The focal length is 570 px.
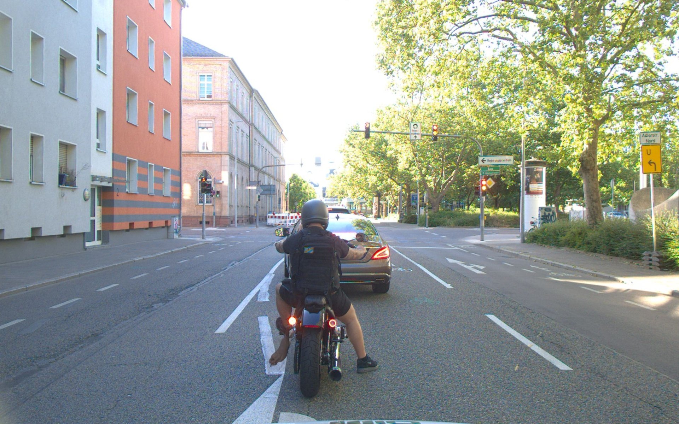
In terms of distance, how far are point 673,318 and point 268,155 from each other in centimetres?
6809

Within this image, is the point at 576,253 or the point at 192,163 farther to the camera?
the point at 192,163

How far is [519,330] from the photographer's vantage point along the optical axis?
7454 millimetres

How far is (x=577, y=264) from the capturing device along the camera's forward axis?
16806 mm

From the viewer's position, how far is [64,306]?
941 cm

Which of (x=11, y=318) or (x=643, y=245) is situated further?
(x=643, y=245)

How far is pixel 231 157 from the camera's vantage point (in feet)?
162

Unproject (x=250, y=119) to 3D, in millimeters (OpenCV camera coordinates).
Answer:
(-10020, -8998, 60363)

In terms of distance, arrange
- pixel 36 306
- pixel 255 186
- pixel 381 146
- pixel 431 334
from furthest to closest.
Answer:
1. pixel 381 146
2. pixel 255 186
3. pixel 36 306
4. pixel 431 334

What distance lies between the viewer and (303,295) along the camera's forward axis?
16.5 ft

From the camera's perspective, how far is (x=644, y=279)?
12.9 meters

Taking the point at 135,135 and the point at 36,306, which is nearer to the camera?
the point at 36,306

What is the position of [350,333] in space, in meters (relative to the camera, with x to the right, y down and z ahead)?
(0.05, 1.11, 5.33)

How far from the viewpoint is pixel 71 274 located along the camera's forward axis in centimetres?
1372

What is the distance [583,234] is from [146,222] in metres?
18.2

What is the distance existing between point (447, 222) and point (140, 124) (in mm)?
34719

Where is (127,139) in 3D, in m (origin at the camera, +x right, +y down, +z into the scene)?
(-8.83, -2.69, 23.16)

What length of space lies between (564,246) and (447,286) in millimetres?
12321

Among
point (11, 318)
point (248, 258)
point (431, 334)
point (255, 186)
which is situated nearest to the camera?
point (431, 334)

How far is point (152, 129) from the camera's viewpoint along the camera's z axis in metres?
26.7

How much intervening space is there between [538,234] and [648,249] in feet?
30.8

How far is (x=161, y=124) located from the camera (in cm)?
2783

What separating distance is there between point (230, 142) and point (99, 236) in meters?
29.6
